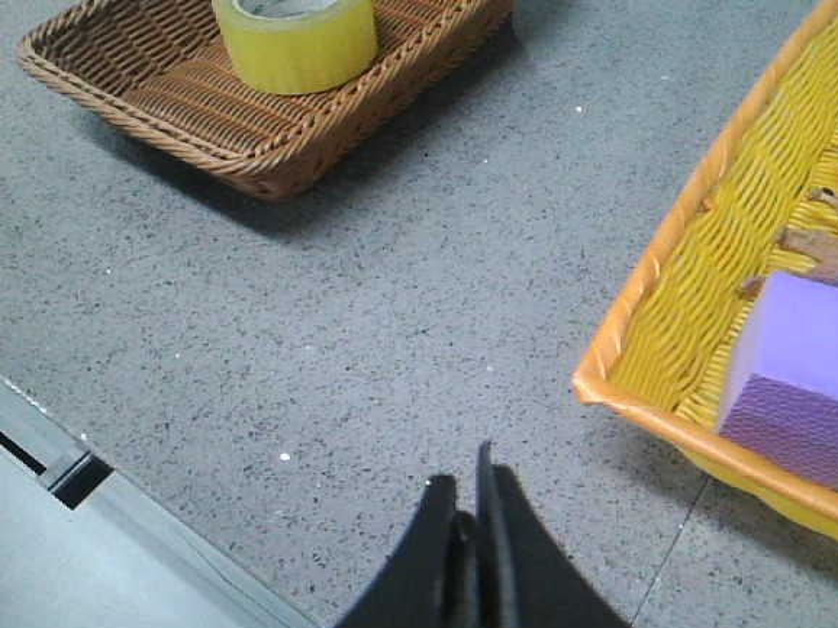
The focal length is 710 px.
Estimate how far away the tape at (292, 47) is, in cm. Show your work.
Real size ~ 10.4 cm
Opposite edges: (226, 47), (376, 47)
Size in pixels = 376 - 226 = 150 px
Distance = focal length * real size / size in pixels = 710 * 10.4 / 150 = 49.2 cm
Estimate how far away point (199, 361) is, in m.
0.392
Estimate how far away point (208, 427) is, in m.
0.366
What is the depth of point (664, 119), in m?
0.498
